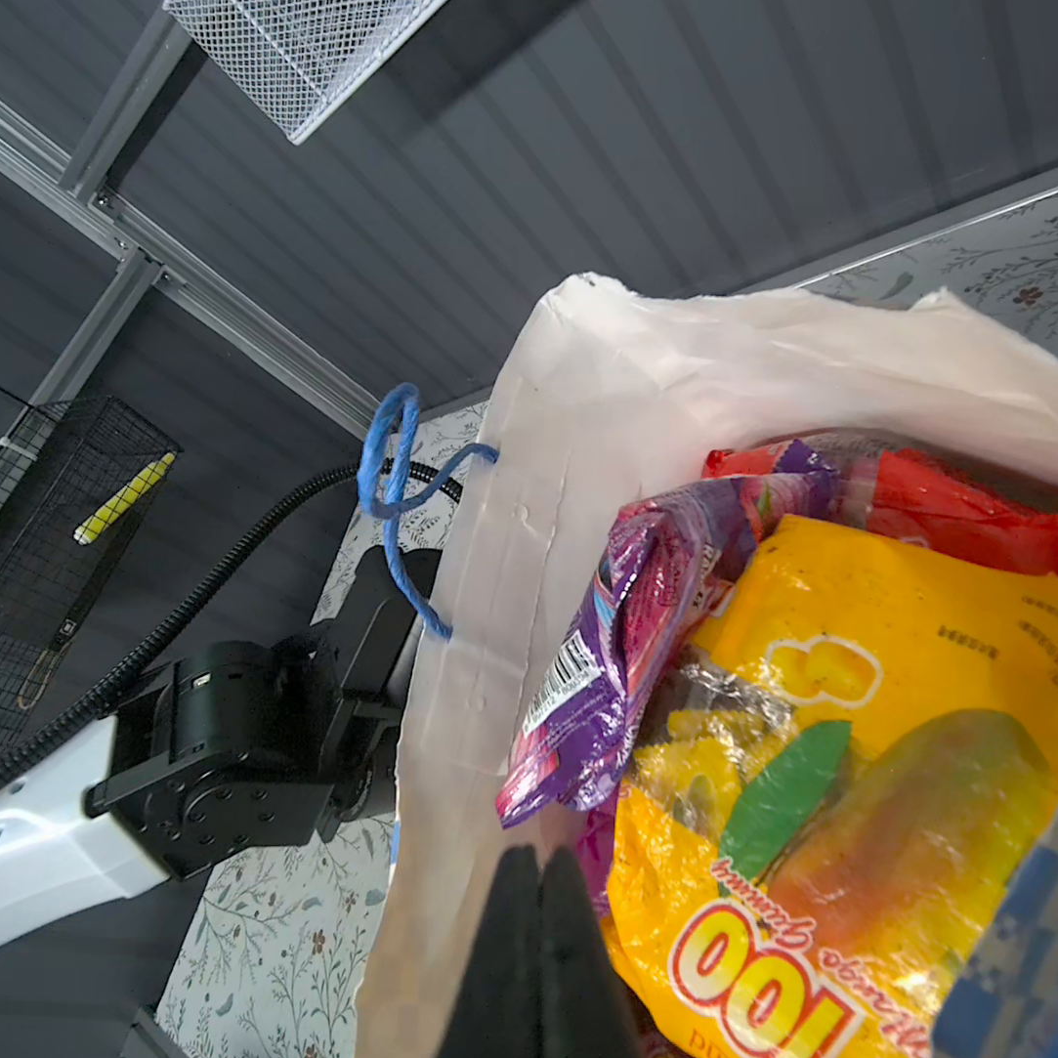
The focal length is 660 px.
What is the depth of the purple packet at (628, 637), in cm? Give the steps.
True size ≈ 15.4 cm
Opposite edges: (497, 807), (753, 476)
Size in pixels = √((753 − 497)² + (807 − 476)²) = 418 px
Depth = focal length × true size / size in pixels = 660 × 15.4 / 418 = 24.3 cm
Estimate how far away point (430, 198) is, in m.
0.666
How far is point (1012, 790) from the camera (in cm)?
17.2
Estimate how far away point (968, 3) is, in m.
0.424
